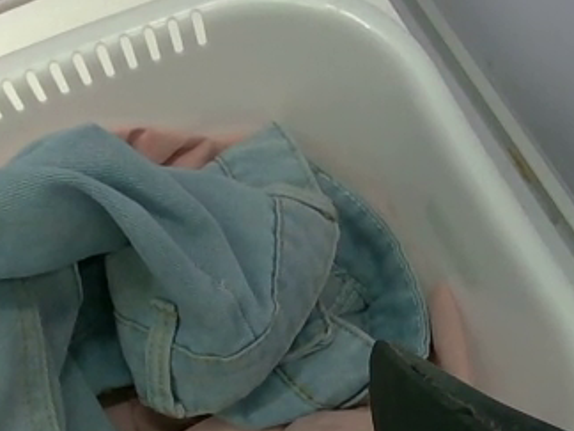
Input: Let me know the depth of the spot at pixel column 473, row 54. Report lengths in inches.
Output: 20.7
Input: distance camera the spot at pixel column 333, row 64
Report lengths in inches.
Output: 13.2
Input: is the camera less than 20 inches away from the spot at pixel column 445, row 265
Yes or no?
Output: yes
Input: Give the depth of the spot at pixel column 23, row 77 relative to the camera. Report lengths in inches.
Output: 12.3
Input: Could you tell me how far apart the spot at pixel column 23, row 77 and the spot at pixel column 445, row 265 really are? Report lengths in inches.
Output: 8.3
Input: What is the depth value of the spot at pixel column 573, row 298? Report lengths in inches.
Output: 10.4
